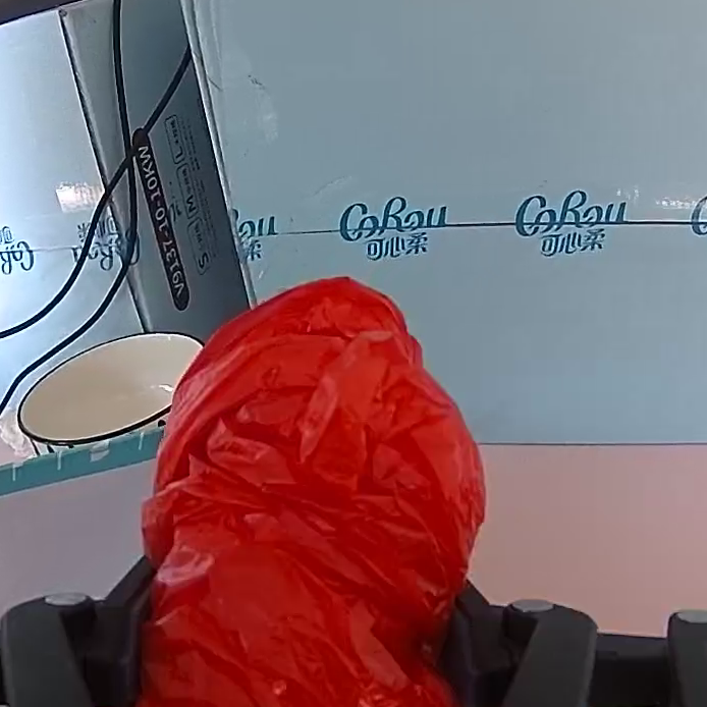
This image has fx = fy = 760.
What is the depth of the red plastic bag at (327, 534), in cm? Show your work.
Physical size: about 4.9 cm
Endpoints: (144, 526), (473, 541)
Size in the image = sqrt((473 - 144)^2 + (541 - 526)^2) = 329 px
Depth = focal length * physical size / size in the image = 760 * 4.9 / 329 = 11.3 cm
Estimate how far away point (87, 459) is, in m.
0.29
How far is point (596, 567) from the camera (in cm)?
33.6
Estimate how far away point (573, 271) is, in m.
0.35
